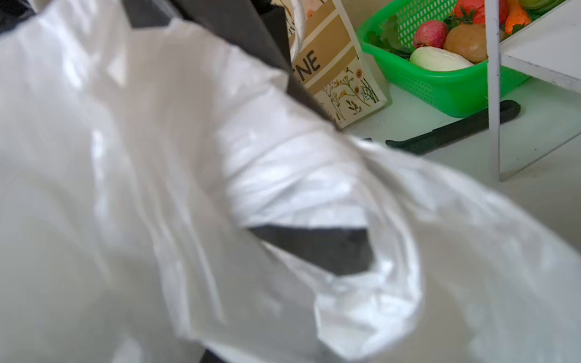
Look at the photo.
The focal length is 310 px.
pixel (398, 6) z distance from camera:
55.1 cm
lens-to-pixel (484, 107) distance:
44.5 cm
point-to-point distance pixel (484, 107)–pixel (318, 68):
23.6 cm
